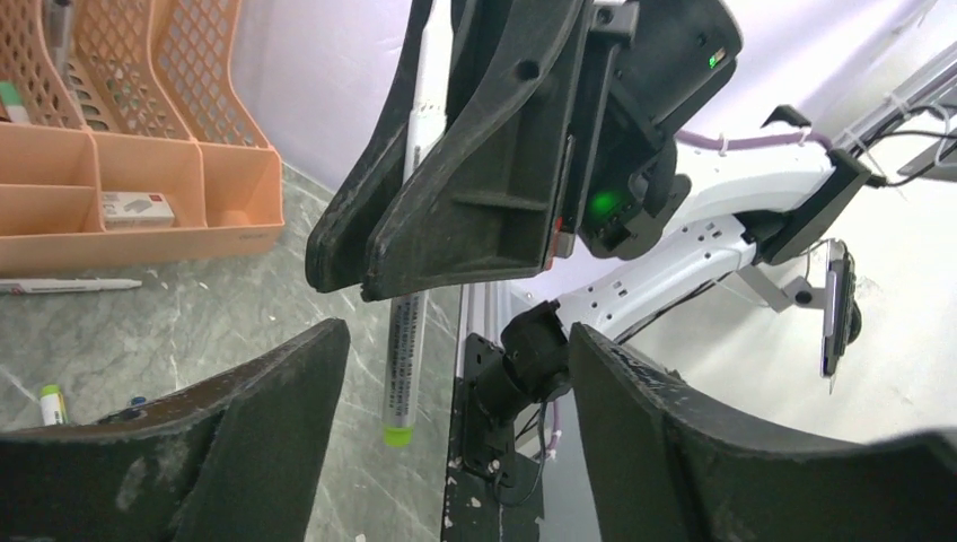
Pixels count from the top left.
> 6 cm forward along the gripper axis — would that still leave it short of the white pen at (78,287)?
Yep.
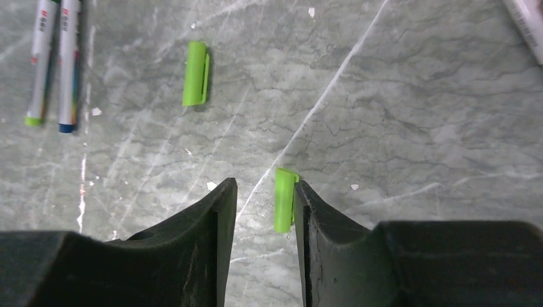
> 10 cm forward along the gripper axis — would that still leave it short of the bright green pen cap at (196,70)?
Nope.
